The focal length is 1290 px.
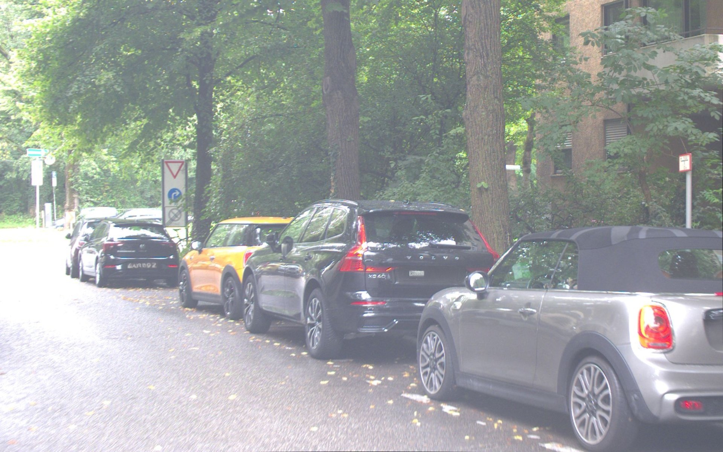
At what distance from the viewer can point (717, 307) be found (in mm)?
7887

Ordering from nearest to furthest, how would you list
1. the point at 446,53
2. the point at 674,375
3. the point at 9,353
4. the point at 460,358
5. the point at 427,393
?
1. the point at 674,375
2. the point at 460,358
3. the point at 427,393
4. the point at 9,353
5. the point at 446,53

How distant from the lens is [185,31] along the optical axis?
3530 cm

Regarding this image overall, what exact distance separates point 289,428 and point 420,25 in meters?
21.8

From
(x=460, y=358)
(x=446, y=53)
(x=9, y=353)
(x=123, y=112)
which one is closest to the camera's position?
(x=460, y=358)

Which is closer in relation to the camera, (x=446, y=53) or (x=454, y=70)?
(x=454, y=70)

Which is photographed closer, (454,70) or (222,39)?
(454,70)

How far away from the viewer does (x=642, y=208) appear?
1990 centimetres

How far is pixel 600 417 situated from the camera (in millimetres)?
8170

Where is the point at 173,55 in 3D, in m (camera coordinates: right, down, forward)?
(-4.71, -4.18, 32.71)

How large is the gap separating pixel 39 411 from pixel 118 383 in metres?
1.56

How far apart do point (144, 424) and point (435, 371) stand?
2.64 meters

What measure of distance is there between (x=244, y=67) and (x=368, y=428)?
2455cm

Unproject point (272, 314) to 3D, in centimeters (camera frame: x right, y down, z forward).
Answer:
(-105, 113, 1575)

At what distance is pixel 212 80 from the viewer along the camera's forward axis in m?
34.8

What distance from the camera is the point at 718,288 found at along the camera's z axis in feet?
26.4

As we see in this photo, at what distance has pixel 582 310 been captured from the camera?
845 cm

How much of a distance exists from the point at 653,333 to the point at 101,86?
25.4 m

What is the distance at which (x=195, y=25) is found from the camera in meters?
33.5

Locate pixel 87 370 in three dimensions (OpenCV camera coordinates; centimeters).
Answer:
(-254, 138, 1206)

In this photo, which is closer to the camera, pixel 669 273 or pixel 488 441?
pixel 669 273

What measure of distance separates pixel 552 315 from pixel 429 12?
20.5 metres

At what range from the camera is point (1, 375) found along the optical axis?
11506 mm
